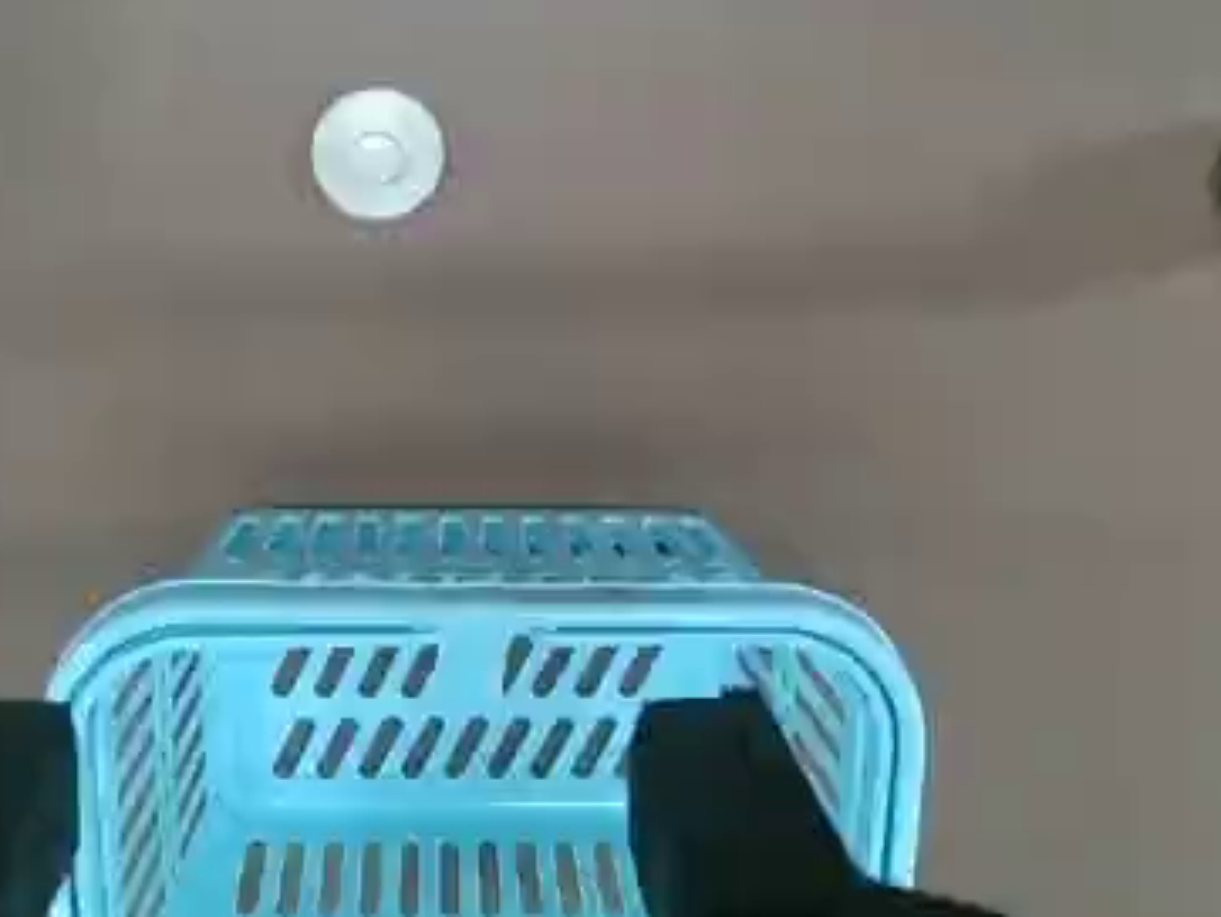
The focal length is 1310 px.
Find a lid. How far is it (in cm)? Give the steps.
Location: (379, 153)
Edge pixels: (311, 155), (446, 155)
Span in pixels = 446 - 311 = 135 px
Actual span: about 6.2 cm
Depth = focal length * actual span / span in pixels = 1310 * 6.2 / 135 = 60.2 cm
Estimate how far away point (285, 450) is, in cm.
62.8
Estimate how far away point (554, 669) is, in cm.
65.8
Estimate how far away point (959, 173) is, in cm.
60.3
